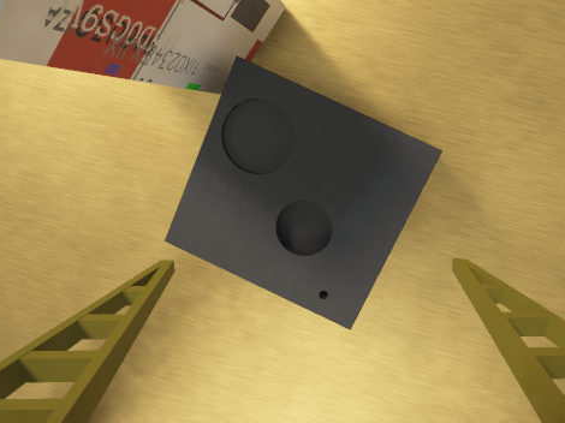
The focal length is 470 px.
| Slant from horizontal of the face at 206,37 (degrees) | 90 |
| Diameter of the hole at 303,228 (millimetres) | 27 |
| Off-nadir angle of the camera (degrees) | 16 |
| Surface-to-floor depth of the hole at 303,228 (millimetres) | 10 |
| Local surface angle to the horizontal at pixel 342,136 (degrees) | 0 |
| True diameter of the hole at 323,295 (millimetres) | 4 |
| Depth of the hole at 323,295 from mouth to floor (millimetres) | 6 |
